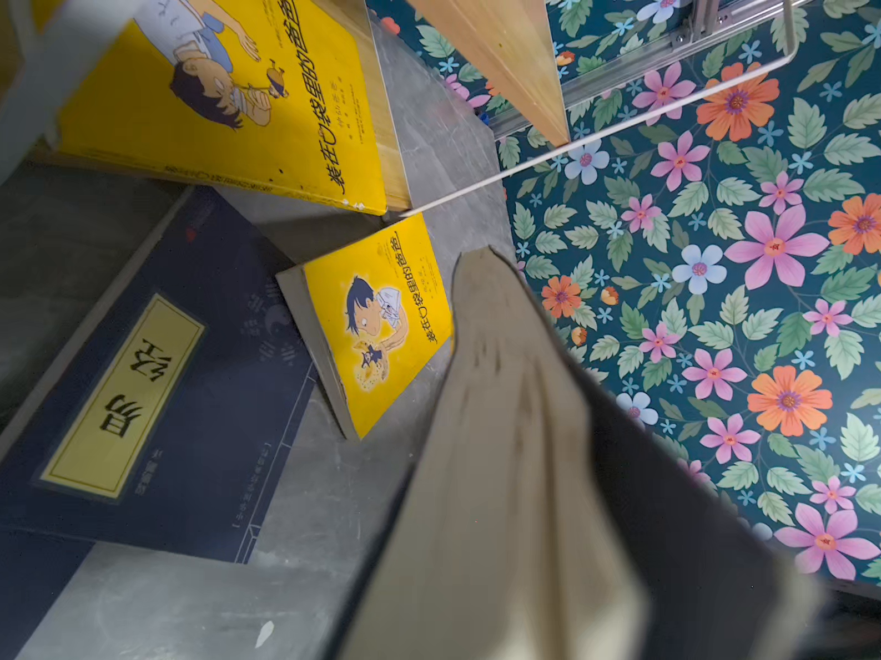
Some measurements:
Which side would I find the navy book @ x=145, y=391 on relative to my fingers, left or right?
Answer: Left.
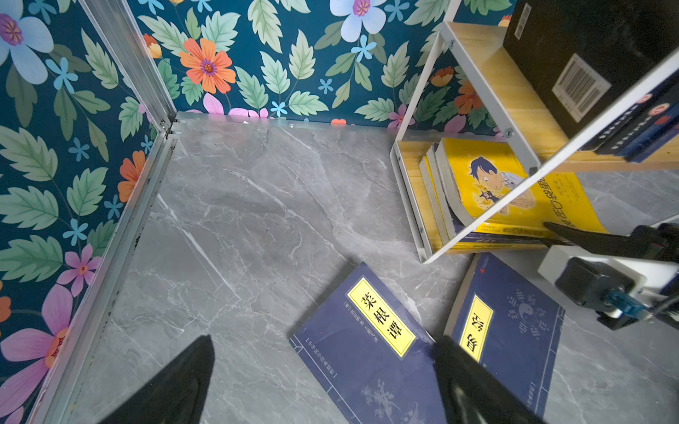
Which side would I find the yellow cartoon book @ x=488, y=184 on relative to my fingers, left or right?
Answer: Right.
